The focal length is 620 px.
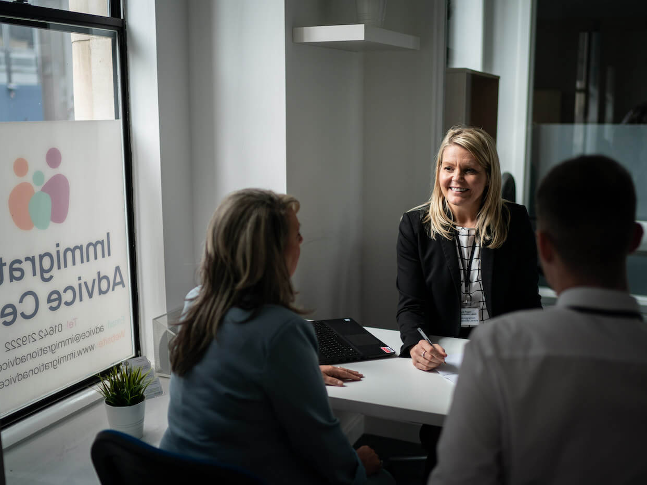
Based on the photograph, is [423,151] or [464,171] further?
[423,151]

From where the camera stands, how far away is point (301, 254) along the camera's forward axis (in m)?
2.58

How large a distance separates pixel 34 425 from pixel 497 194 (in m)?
1.79

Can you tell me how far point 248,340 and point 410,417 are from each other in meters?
0.62

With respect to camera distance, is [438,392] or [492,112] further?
[492,112]

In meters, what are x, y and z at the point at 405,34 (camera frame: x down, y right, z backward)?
(-0.95, 0.37, -2.82)

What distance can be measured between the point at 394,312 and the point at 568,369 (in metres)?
2.20

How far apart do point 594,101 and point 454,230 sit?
0.92 meters

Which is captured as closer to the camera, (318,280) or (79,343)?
(79,343)

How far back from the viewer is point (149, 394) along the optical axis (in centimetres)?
205

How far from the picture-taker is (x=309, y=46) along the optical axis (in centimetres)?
248

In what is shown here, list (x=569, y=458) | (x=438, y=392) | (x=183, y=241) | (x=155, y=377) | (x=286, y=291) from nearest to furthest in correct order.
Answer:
(x=569, y=458) → (x=286, y=291) → (x=438, y=392) → (x=155, y=377) → (x=183, y=241)

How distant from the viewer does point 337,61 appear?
2.73 m

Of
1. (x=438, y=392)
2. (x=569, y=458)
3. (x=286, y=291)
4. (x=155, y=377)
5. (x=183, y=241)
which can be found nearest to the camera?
(x=569, y=458)

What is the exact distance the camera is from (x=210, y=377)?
1.28 m

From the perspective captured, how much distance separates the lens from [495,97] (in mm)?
2801

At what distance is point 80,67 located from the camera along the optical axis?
7.06ft

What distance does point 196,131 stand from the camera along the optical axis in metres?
2.50

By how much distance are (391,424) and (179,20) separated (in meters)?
2.10

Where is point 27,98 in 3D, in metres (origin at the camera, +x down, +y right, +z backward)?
(-0.45, -0.93, -1.94)

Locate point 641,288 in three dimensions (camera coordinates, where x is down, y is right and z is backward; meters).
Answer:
(0.20, 1.36, -2.65)

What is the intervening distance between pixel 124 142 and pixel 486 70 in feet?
5.29

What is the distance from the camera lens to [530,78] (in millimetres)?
2739
